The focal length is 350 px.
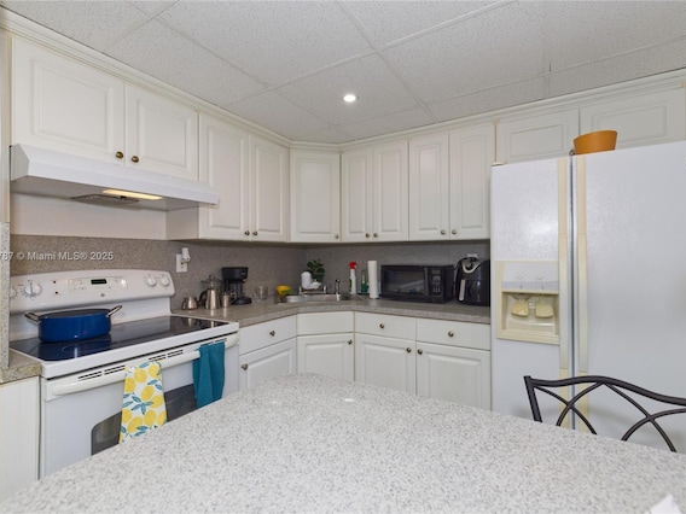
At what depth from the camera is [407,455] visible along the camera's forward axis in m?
0.63

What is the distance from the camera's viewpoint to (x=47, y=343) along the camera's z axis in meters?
1.45

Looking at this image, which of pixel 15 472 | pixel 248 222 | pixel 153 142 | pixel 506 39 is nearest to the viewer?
pixel 15 472

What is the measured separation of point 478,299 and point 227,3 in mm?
2069

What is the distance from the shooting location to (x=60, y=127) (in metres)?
1.48

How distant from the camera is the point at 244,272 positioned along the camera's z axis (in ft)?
8.15

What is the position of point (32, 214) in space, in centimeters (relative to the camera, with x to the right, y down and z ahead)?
(-146, -20, 164)

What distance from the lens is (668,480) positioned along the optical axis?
57cm

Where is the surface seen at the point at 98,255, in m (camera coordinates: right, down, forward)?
(-1.32, -0.01, 1.87)

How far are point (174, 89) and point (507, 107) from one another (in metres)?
1.96

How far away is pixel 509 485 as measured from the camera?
551 mm

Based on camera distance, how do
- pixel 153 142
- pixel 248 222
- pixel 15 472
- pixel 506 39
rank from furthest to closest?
pixel 248 222
pixel 153 142
pixel 506 39
pixel 15 472

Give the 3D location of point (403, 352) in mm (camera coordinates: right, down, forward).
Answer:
(395, 621, 2232)

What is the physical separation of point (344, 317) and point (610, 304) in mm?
1487

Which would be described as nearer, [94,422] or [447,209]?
[94,422]

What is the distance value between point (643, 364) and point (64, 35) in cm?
275

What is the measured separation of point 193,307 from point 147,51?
4.72 feet

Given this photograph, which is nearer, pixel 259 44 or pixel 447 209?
pixel 259 44

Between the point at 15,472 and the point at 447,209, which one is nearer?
the point at 15,472

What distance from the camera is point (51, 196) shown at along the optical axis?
1.70m

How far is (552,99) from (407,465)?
2.21m

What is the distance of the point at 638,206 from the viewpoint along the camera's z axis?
1.41m

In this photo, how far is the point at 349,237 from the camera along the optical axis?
9.16ft
